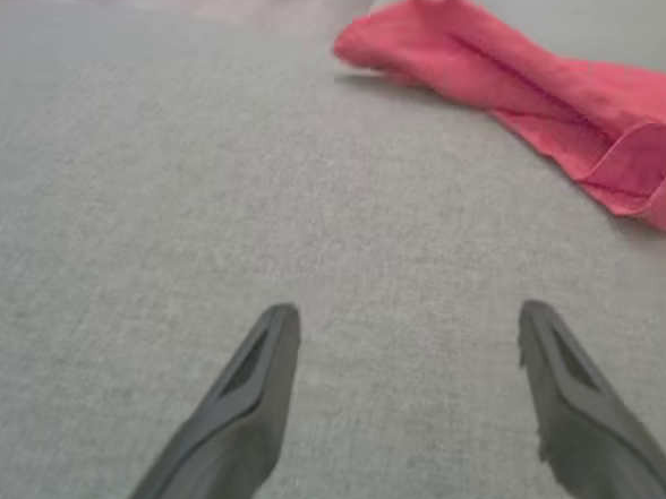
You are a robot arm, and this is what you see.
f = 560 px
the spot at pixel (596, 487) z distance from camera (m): 0.070
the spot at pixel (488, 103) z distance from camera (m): 0.306
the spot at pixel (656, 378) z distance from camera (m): 0.165
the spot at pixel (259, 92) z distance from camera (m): 0.304
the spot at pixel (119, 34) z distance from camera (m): 0.364
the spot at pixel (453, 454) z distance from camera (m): 0.144
